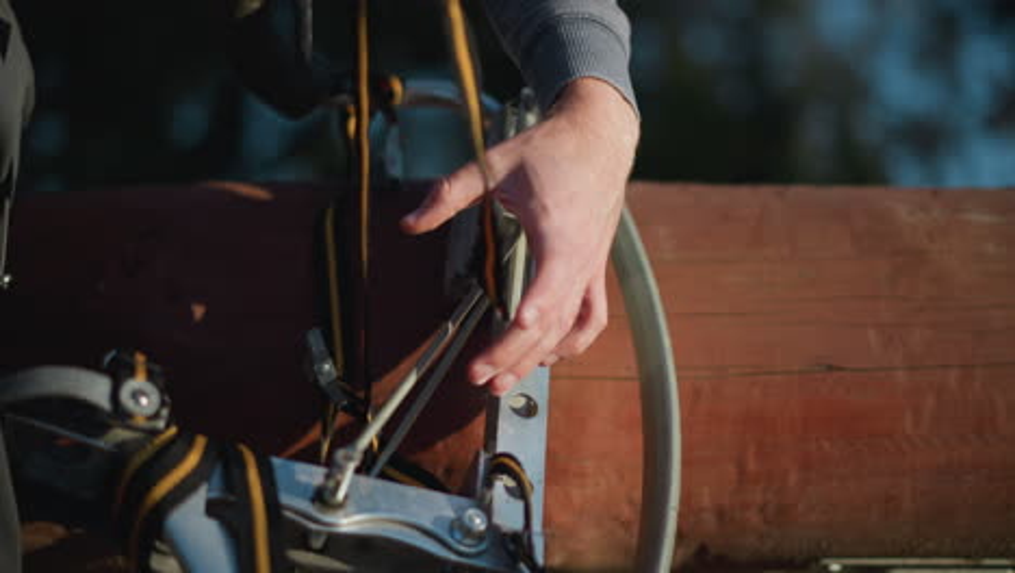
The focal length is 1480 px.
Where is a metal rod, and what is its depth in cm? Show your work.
Location: (393, 404)
Opposite edges: (322, 500), (478, 287)
Size in pixels = sqrt((478 - 322)^2 + (500 - 287)^2) = 264 px
Actual size ≈ 14.3 cm
Depth = focal length * actual size / size in pixels = 1480 * 14.3 / 264 = 80.2 cm
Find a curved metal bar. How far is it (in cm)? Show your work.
Location: (441, 96)
Opposite edges: (406, 90), (499, 105)
Size in pixels = sqrt((499 - 406)^2 + (105 - 90)^2) = 94 px
Actual size ≈ 6.6 cm
Depth = focal length * actual size / size in pixels = 1480 * 6.6 / 94 = 103.9 cm
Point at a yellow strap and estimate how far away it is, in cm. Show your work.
Location: (335, 330)
Opposite edges: (326, 461), (332, 207)
Size in pixels = sqrt((332 - 326)^2 + (461 - 207)^2) = 254 px
Actual size ≈ 15.5 cm
Depth = focal length * actual size / size in pixels = 1480 * 15.5 / 254 = 90.3 cm
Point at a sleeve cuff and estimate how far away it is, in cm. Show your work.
Location: (577, 59)
Opposite edges: (521, 61), (627, 57)
Size in pixels = sqrt((627 - 521)^2 + (61 - 57)^2) = 106 px
Actual size ≈ 6.2 cm
Depth = focal length * actual size / size in pixels = 1480 * 6.2 / 106 = 86.6 cm
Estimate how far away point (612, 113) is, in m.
0.85
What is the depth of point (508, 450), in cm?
89.3
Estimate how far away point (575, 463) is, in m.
0.94
